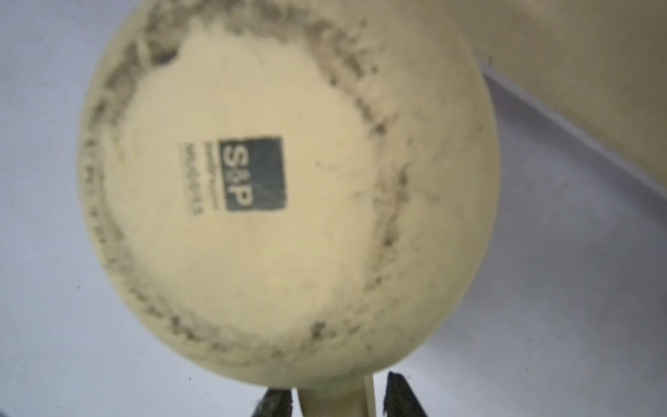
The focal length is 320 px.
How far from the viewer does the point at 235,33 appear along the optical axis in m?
0.050

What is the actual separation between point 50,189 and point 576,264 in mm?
241

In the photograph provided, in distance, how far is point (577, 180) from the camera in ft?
0.411

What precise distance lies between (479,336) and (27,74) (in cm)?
23.4

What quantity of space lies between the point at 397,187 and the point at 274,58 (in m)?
0.027

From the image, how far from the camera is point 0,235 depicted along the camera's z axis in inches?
6.37

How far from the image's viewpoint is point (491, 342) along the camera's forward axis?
137mm

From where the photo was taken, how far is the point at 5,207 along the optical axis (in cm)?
16.0

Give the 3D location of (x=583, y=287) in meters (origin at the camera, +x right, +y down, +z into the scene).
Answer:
(0.104, 0.031, 0.129)

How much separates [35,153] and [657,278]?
27.9 cm

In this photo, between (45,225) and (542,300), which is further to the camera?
(45,225)

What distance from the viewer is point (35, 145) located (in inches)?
6.06

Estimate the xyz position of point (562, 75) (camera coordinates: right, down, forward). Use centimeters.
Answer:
(9.1, -4.9, 12.5)

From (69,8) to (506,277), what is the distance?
0.723 ft

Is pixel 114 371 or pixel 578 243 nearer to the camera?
pixel 578 243

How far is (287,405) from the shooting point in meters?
0.084

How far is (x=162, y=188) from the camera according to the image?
0.177 feet

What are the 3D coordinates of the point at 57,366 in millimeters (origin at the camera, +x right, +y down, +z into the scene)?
(-144, 78, 166)

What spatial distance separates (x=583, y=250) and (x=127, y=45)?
0.528 feet

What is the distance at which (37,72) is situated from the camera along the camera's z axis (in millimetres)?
150

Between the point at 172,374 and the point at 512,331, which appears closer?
the point at 512,331
